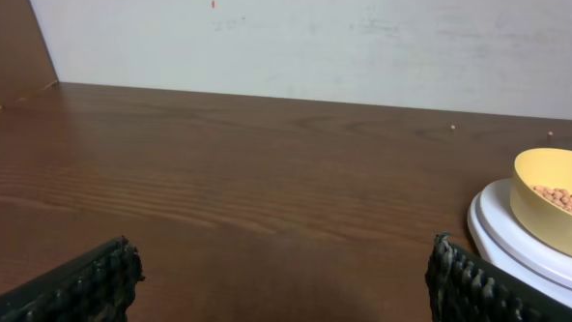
Question: What distance along the pointing axis separates the jaws from the white scale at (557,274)? Tell me briefly.
Answer: Close to 0.111 meters.

Question: Is the bowl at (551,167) less than 0.17 meters from where the fingers end? (yes/no)
Answer: no

Question: Left of the end effector or right of it, where's the white scale? Tell me briefly.
Answer: Confirmed: right.

